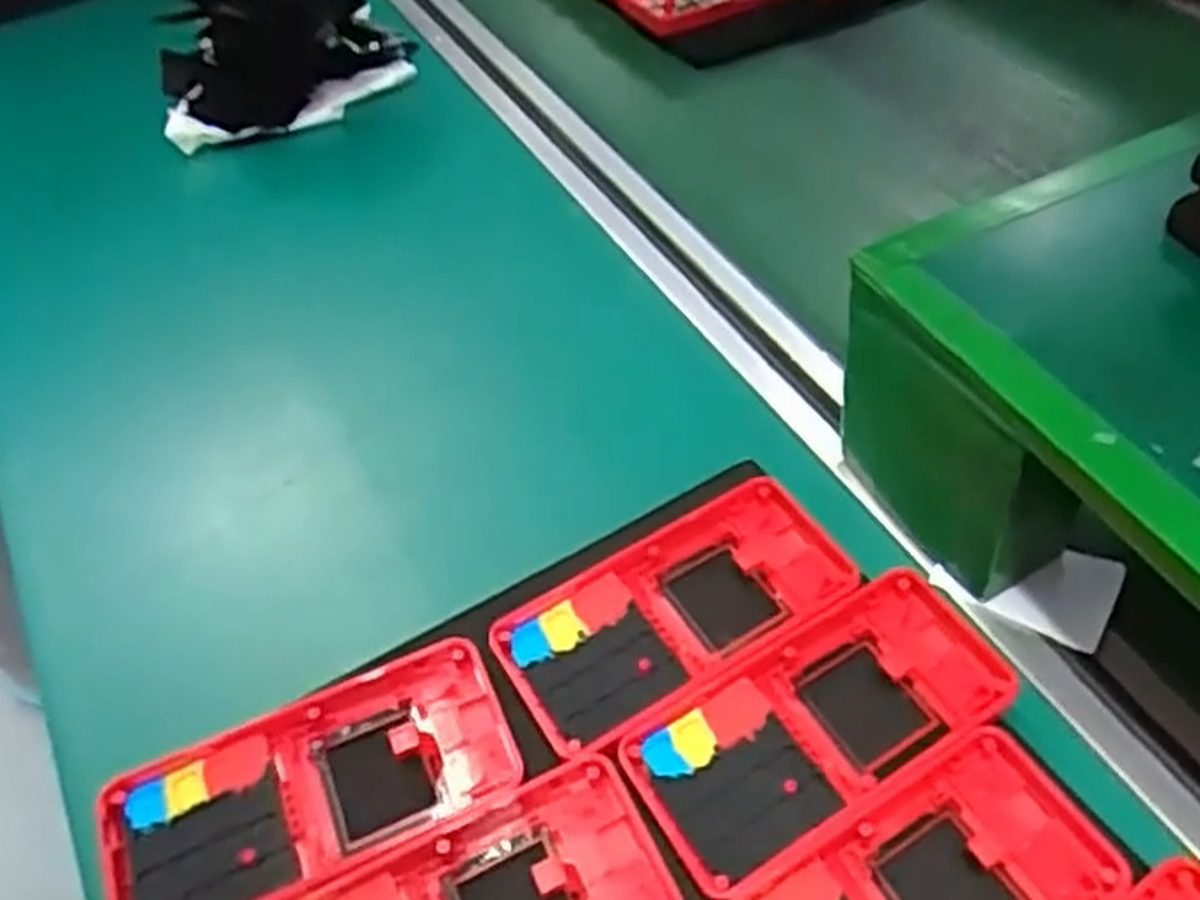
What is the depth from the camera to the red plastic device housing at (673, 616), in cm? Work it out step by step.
Edge pixels: (521, 699), (811, 516)
Real size across the line of sight ≈ 12.2 cm
Apparent size = √((811 − 521)² + (699 − 516)²) = 343 px
Focal length ≈ 1090 px
Depth = focal length × real size / apparent size = 1090 × 12.2 / 343 = 38.8 cm
